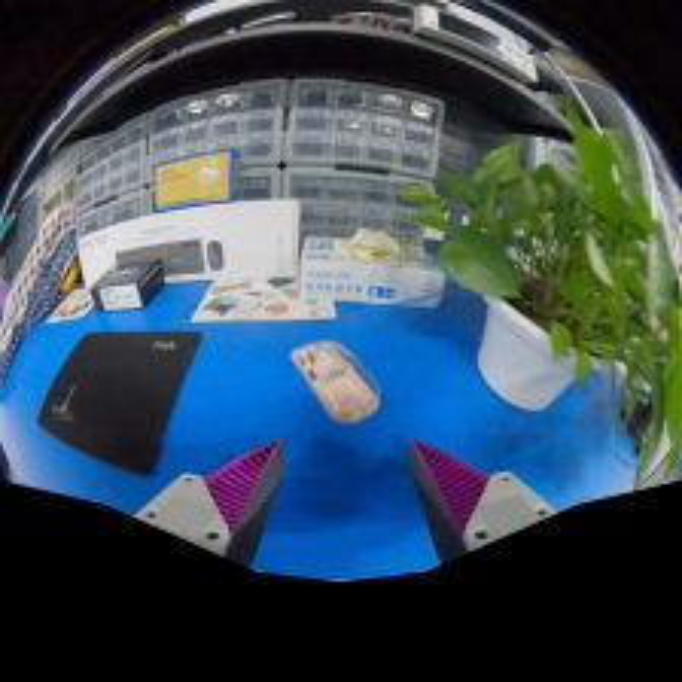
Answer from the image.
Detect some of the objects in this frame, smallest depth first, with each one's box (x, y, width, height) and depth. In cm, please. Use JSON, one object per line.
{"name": "pink computer mouse", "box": [292, 341, 89, 82], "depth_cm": 27.6}
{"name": "small black box", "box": [91, 259, 73, 52], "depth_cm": 32.6}
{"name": "yellow blue box", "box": [155, 149, 86, 64], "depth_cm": 32.8}
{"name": "sticker sheet", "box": [192, 277, 146, 46], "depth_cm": 38.8}
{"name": "clear plastic drawer cabinet", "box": [241, 167, 42, 34], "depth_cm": 40.0}
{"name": "clear plastic drawer cabinet", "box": [283, 167, 140, 77], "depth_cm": 44.4}

